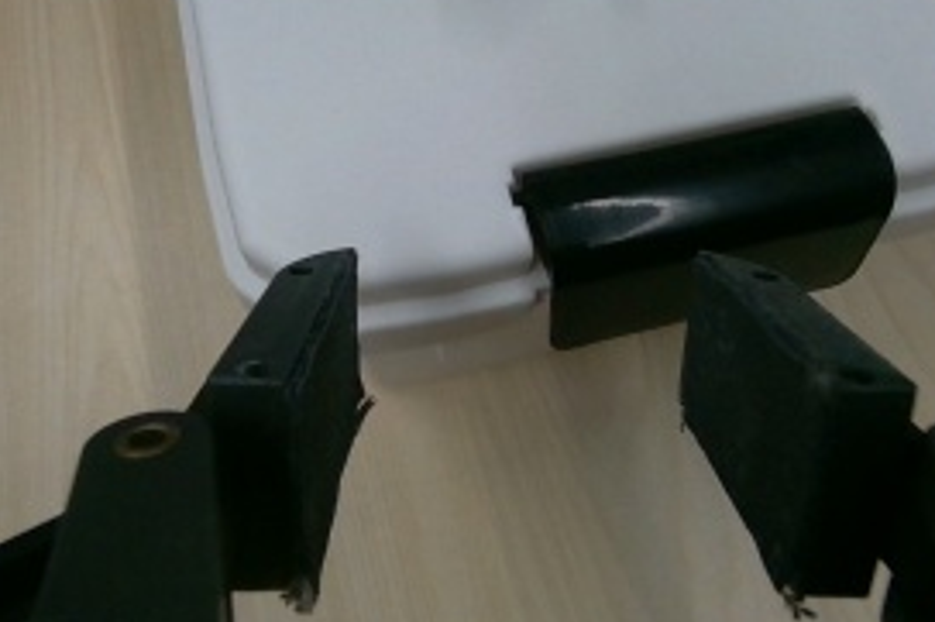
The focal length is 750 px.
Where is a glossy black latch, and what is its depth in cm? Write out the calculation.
Position in the image: (771, 194)
Edge pixels: (542, 261), (894, 178)
Apparent span = √((894 − 542)² + (261 − 178)²) = 362 px
True span ≈ 6.7 cm
Distance = focal length × true span ÷ apparent span = 750 × 6.7 ÷ 362 = 13.9 cm
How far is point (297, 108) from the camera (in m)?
0.138
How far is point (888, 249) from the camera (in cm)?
29.1
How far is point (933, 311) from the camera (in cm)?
28.3
